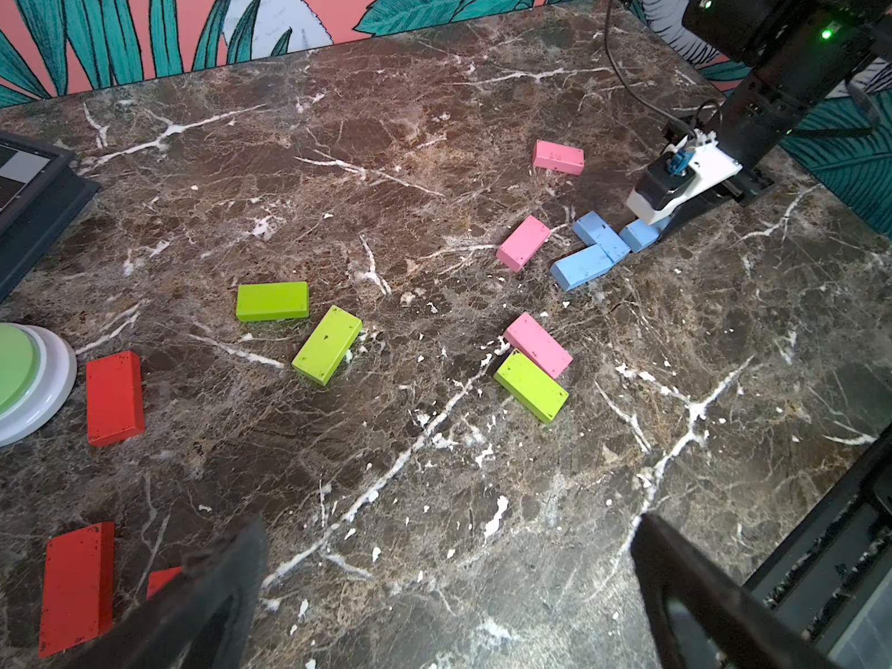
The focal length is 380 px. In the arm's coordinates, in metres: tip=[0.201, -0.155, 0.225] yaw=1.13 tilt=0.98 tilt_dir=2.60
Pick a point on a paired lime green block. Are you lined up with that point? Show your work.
Paired lime green block: at (519, 376)
Where the gripper would land, going straight down: (404, 540)
Offset right in the image ≈ 0.093 m
Offset up in the image ≈ 0.120 m
Image right, in the arm's axes = (cos(yaw), sin(yaw)) = (cos(1.13), sin(1.13)) = (0.427, 0.904)
Image up, in the arm's axes = (-sin(yaw), cos(yaw)) = (-0.904, 0.427)
Move = offset right × image right + offset up × image up = 0.093 × (0.427, 0.904) + 0.120 × (-0.904, 0.427) = (-0.069, 0.135) m
Target = tip + move = (0.201, -0.155) + (-0.069, 0.135) = (0.132, -0.020) m
Distance to move = √((-0.069)² + 0.135²) = 0.152 m
Lined up (within 0.02 m)? 0.152 ≥ 0.02, so no
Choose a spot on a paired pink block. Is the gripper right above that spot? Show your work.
Paired pink block: at (526, 333)
Where the gripper would land, going straight down: (404, 540)
Offset right in the image ≈ 0.105 m
Offset up in the image ≈ 0.160 m
Image right, in the arm's axes = (cos(yaw), sin(yaw)) = (cos(1.13), sin(1.13)) = (0.427, 0.904)
Image up, in the arm's axes = (-sin(yaw), cos(yaw)) = (-0.904, 0.427)
Move = offset right × image right + offset up × image up = 0.105 × (0.427, 0.904) + 0.160 × (-0.904, 0.427) = (-0.100, 0.163) m
Target = tip + move = (0.201, -0.155) + (-0.100, 0.163) = (0.101, 0.008) m
Distance to move = √((-0.100)² + 0.163²) = 0.191 m
Lined up (within 0.02 m)? 0.191 ≥ 0.02, so no
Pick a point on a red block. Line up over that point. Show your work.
Red block: at (78, 582)
Where the gripper would land, going straight down: (404, 540)
Offset right in the image ≈ -0.201 m
Offset up in the image ≈ -0.022 m
Image right, in the arm's axes = (cos(yaw), sin(yaw)) = (cos(1.13), sin(1.13)) = (0.427, 0.904)
Image up, in the arm's axes = (-sin(yaw), cos(yaw)) = (-0.904, 0.427)
Move = offset right × image right + offset up × image up = -0.201 × (0.427, 0.904) + (-0.022) × (-0.904, 0.427) = (-0.066, -0.191) m
Target = tip + move = (0.201, -0.155) + (-0.066, -0.191) = (0.135, -0.346) m
Distance to move = √((-0.066)² + (-0.191)²) = 0.202 m
Lined up already (within 0.02 m)? 0.202 ≥ 0.02, so no
